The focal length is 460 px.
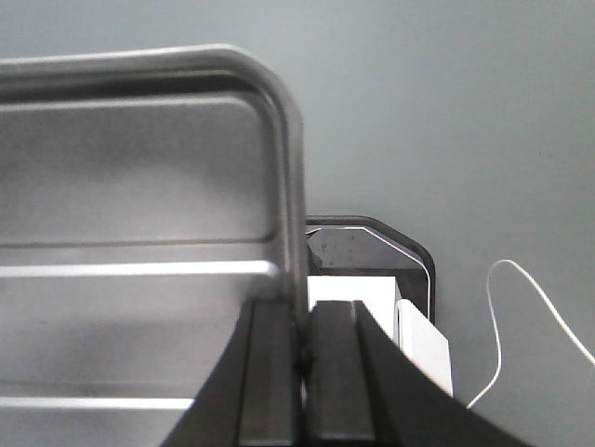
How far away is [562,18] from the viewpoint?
101.0 centimetres

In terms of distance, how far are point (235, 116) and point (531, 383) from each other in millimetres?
1141

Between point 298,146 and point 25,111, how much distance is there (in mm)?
70

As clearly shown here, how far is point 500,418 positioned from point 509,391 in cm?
6.3

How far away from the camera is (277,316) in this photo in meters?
0.111

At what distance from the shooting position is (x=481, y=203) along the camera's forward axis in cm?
93.5

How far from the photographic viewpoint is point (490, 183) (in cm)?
91.5

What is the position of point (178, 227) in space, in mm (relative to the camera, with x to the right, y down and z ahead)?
(-29, 5, 113)

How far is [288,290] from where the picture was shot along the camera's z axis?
124 mm

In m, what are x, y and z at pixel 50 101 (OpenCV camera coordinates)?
(-0.063, -0.027, 0.118)

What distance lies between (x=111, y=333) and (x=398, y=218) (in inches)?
36.93

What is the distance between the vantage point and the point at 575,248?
1014mm

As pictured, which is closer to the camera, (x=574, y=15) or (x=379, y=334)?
(x=379, y=334)

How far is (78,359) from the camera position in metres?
0.127

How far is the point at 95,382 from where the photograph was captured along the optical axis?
128 millimetres

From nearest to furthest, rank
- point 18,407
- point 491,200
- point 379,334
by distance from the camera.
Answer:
point 379,334, point 18,407, point 491,200

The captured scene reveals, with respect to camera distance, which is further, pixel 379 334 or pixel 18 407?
pixel 18 407

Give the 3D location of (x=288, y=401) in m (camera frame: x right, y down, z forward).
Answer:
(-0.002, 0.034, 0.082)

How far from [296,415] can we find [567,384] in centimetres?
119.9

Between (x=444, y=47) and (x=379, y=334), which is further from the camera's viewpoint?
(x=444, y=47)

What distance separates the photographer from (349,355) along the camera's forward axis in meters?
0.098

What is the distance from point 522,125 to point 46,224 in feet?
2.866

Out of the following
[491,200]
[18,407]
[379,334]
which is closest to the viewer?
[379,334]
